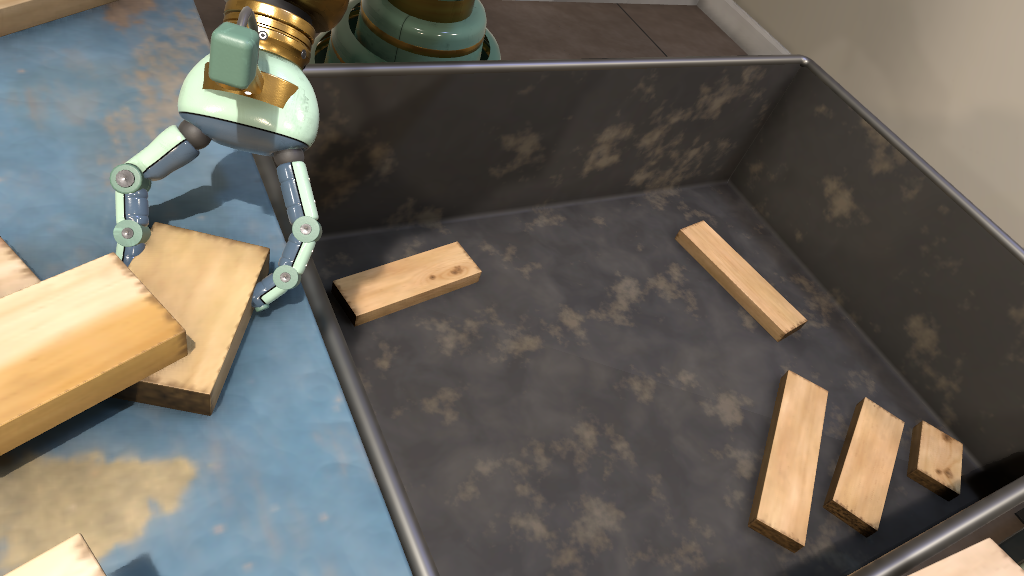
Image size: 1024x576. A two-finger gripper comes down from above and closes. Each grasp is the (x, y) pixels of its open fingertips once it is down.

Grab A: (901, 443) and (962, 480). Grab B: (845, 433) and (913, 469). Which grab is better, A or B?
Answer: A

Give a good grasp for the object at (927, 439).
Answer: [[899, 443], [963, 482]]

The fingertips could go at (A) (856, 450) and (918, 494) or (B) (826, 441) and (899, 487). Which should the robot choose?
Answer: B

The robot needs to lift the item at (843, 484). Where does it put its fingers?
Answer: [[831, 443], [893, 485]]

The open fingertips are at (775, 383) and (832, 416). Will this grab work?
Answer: No

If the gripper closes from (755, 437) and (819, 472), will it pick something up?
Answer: Yes

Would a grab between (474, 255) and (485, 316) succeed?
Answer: No

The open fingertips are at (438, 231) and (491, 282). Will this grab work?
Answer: No

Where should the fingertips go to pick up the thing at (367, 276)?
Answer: [[403, 254], [415, 317]]

